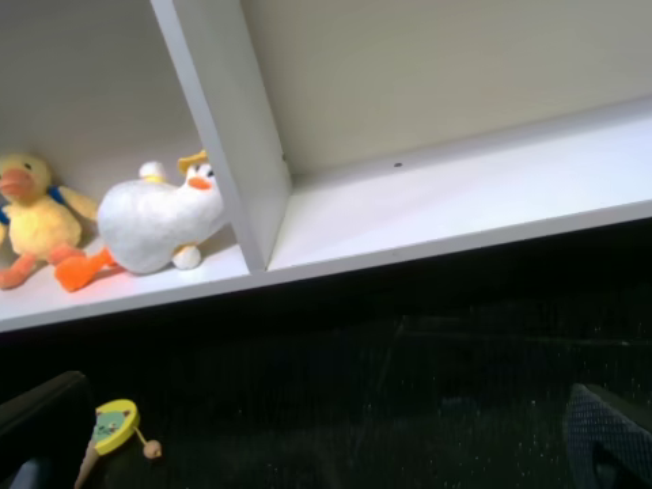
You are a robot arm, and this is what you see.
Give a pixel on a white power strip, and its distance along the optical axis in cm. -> white power strip not visible
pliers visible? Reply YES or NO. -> NO
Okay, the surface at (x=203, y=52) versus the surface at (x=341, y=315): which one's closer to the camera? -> the surface at (x=203, y=52)
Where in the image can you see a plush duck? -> (x=29, y=218)
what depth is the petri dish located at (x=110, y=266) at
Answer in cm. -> no petri dish in view
